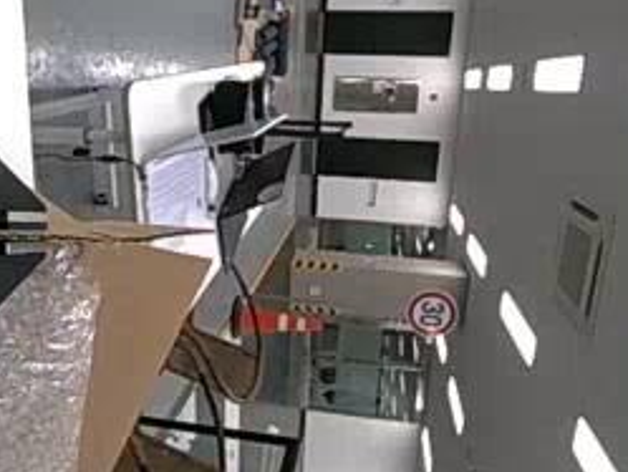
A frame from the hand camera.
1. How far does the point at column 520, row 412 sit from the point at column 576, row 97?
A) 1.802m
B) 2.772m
B
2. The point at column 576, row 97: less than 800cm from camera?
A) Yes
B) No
A
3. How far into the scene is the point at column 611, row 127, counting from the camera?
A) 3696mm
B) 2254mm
A
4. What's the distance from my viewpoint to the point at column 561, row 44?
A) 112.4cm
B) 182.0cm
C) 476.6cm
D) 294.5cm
C
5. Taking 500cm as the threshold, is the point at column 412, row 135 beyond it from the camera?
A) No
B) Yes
B
